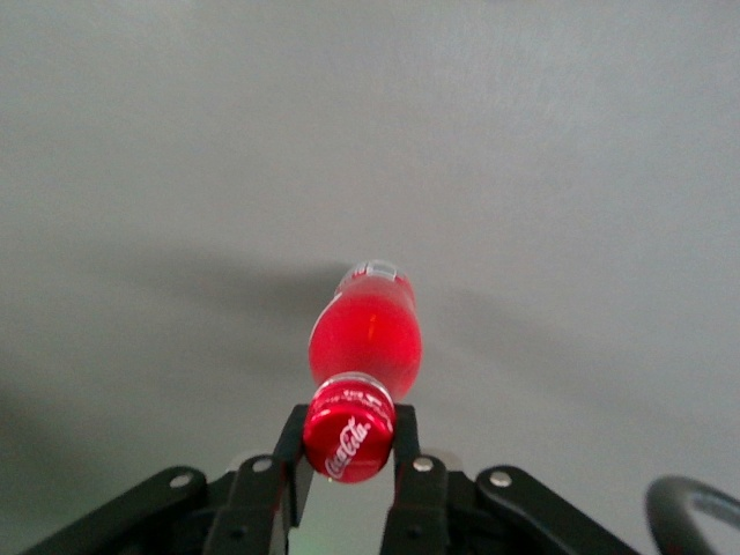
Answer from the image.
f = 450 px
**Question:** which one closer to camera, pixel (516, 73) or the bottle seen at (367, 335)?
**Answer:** I'd say the bottle seen at (367, 335).

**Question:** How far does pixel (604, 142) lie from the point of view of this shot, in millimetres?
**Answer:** About 376mm.

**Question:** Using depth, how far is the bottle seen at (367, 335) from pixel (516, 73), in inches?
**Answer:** Roughly 11.8in in a straight line.

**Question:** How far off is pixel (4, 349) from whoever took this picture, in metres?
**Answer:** 0.455m, roughly.

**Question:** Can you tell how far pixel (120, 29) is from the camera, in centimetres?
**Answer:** It's roughly 37.2cm from the lens.

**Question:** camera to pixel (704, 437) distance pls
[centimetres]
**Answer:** 44.1cm, roughly.

